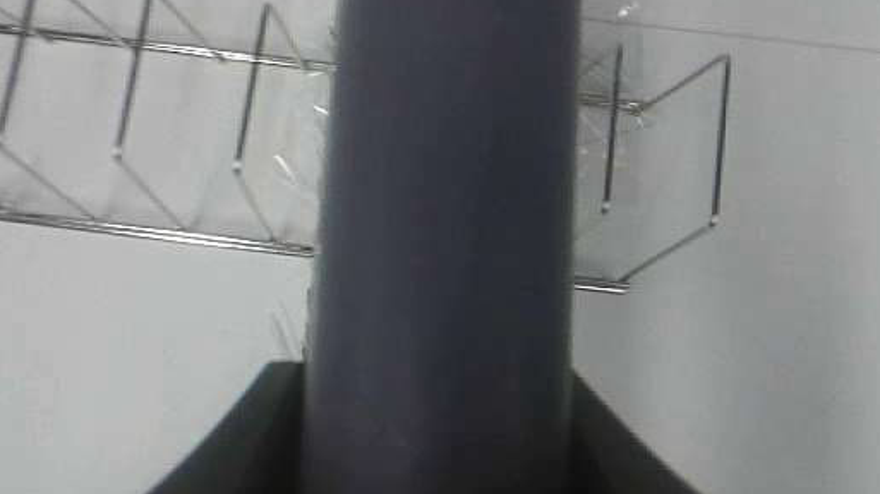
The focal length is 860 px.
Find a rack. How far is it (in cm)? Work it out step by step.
Position in the image: (30, 36)
Endpoints: (73, 228), (99, 16)
Apparent size = sqrt((99 - 73)^2 + (228 - 16)^2) = 214 px
Actual size ≈ 9.2 cm
Distance from the camera = focal length * actual size / apparent size = 860 * 9.2 / 214 = 37.0 cm
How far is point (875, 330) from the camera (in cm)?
36.0
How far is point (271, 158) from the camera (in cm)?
36.7
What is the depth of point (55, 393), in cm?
34.6
